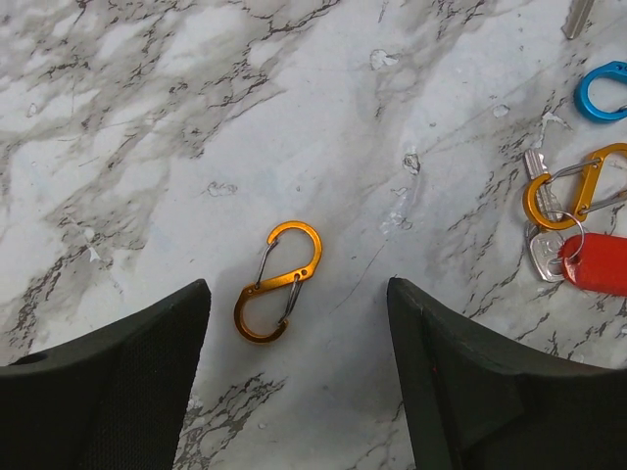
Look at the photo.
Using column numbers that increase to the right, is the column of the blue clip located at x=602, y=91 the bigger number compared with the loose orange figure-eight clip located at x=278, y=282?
yes
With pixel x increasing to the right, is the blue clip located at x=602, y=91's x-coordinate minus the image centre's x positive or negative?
positive
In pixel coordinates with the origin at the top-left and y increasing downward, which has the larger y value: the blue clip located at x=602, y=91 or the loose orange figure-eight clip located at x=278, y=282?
the loose orange figure-eight clip
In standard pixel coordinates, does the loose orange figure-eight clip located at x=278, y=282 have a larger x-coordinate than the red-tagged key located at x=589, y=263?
no
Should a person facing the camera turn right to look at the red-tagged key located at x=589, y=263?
no
